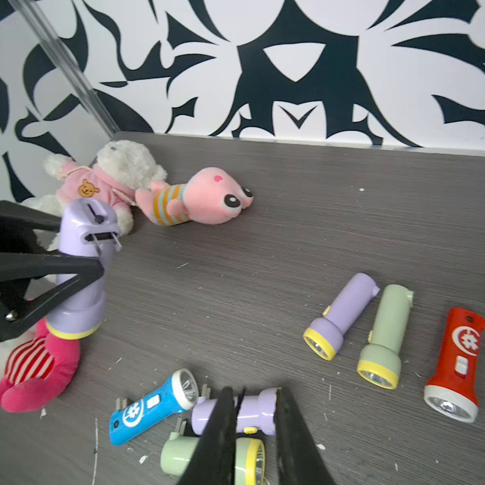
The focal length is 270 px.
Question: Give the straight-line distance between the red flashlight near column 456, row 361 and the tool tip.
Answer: About 30.4 cm from the red flashlight near column 456, row 361.

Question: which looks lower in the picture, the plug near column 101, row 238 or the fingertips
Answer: In the picture, the fingertips appear lower than the plug near column 101, row 238.

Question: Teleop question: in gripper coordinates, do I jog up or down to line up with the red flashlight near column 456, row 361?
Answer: It's down in the gripper's frame.

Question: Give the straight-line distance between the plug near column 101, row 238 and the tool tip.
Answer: About 16.7 cm from the plug near column 101, row 238.

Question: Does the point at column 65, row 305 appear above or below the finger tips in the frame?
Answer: The point at column 65, row 305 appears above the finger tips in the frame.

